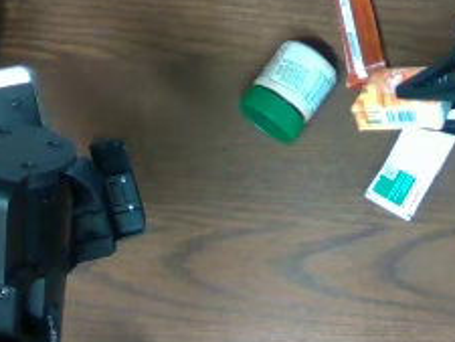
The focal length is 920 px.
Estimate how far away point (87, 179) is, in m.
0.56
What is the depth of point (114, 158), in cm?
59.1
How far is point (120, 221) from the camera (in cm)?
60.4
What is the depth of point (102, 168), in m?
0.59
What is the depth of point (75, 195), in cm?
56.6
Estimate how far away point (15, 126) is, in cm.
47.9
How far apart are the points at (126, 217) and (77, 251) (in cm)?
3.8
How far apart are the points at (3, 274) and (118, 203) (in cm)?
16.1
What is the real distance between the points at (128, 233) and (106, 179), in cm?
4.3
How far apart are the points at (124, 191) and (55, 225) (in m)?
0.13
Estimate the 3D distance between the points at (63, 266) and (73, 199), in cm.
5.5
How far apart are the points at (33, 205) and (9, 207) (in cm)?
1.9
